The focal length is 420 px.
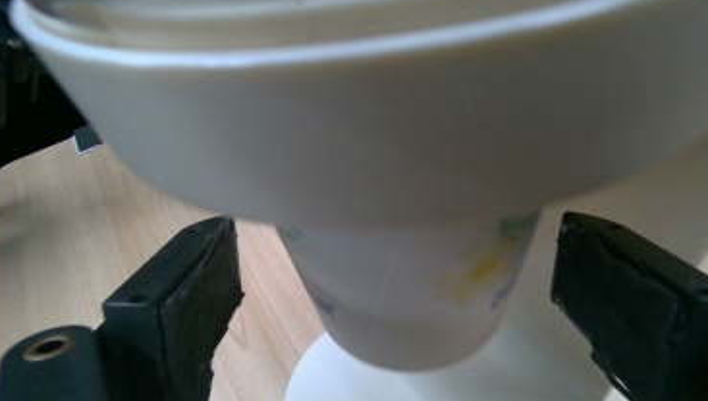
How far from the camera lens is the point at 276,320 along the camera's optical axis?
0.231 m

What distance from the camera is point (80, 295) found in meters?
0.266

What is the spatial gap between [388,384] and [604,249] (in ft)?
0.435

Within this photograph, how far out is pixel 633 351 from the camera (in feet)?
0.232

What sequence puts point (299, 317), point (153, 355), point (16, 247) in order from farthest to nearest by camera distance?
point (16, 247) → point (299, 317) → point (153, 355)

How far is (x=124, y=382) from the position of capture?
6.5 centimetres

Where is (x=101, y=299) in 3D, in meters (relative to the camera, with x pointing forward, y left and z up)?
(0.261, 0.157, -0.062)

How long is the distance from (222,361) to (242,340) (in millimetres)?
14

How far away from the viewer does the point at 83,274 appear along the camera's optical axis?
0.914 ft

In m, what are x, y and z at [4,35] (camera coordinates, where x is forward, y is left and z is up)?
(0.227, 0.187, 0.088)

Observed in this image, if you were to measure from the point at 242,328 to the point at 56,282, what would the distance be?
0.471 ft

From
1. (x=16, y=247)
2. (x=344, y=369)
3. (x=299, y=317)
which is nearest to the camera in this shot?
(x=344, y=369)

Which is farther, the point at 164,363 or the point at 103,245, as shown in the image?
the point at 103,245

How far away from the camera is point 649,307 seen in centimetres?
6.8

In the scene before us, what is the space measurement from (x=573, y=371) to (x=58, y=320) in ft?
0.921

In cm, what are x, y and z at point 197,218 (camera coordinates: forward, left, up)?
(30.3, 11.2, -1.3)

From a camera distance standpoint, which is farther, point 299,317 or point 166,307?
point 299,317

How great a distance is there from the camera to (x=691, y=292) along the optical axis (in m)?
0.062

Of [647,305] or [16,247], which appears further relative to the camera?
[16,247]

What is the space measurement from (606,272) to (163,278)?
80 millimetres

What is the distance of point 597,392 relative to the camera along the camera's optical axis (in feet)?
0.536

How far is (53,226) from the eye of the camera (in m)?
0.320

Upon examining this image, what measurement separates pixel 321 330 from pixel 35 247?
9.17 inches
